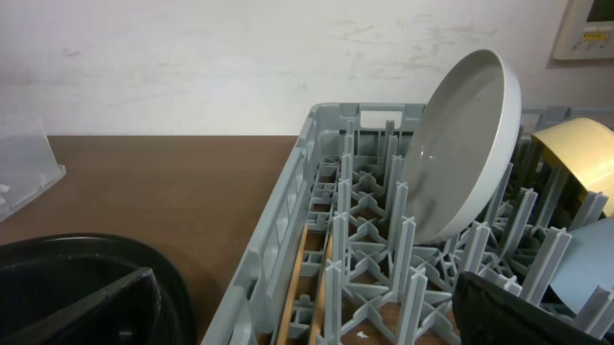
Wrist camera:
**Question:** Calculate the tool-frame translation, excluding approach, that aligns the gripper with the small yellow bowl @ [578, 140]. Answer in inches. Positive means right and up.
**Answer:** [+10.3, -1.0]

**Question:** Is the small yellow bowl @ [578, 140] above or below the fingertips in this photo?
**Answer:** above

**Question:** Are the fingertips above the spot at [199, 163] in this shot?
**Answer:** no

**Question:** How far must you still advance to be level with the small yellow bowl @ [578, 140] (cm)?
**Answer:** 21.1

